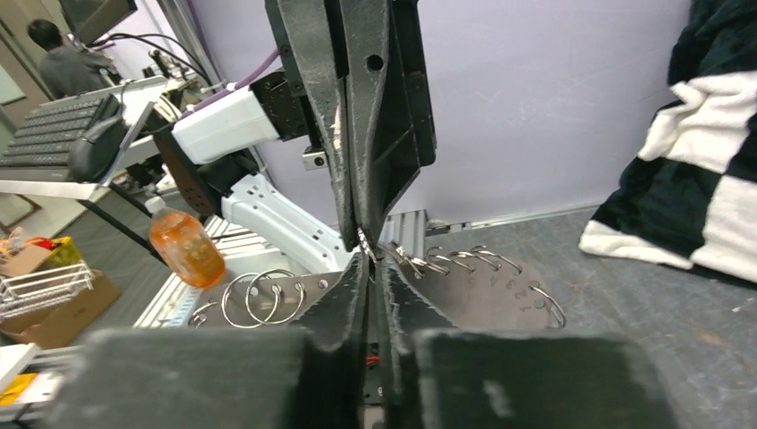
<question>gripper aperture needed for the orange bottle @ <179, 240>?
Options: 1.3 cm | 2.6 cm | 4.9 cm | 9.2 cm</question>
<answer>9.2 cm</answer>
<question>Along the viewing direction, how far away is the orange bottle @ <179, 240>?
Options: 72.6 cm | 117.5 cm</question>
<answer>72.6 cm</answer>
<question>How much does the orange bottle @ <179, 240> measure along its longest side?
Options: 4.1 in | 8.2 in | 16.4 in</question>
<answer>8.2 in</answer>
